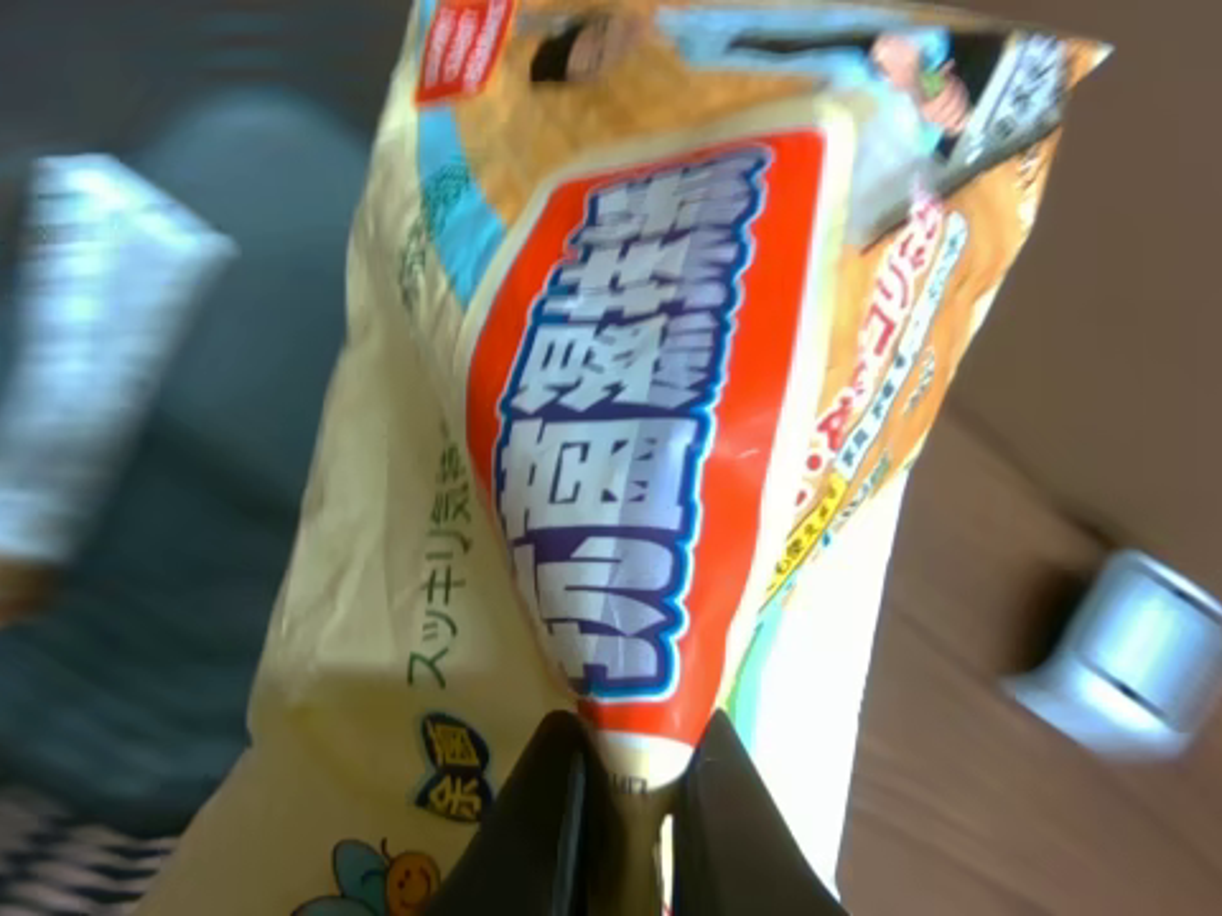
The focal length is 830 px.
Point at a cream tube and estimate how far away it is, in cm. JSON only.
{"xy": [126, 263], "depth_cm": 41.4}
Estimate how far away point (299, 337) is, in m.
0.448
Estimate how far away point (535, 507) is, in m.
0.083
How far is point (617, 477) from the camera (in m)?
0.081
